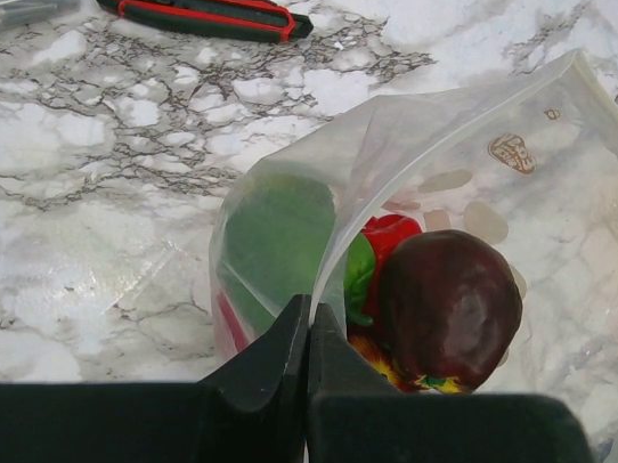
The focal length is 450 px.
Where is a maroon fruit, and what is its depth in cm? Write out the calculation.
Pixel: (450, 303)
Edges: (383, 325), (519, 296)
Size in pixels = √((519 − 383)² + (325 − 296)²) = 139 px
True size ≈ 6.8 cm
Distance = focal length × true size ÷ size in pixels = 450 × 6.8 ÷ 139 = 22.0 cm
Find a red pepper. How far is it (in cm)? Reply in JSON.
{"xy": [384, 232], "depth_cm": 25.9}
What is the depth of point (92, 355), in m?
0.31
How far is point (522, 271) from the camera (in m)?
0.41
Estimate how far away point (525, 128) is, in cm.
42.0
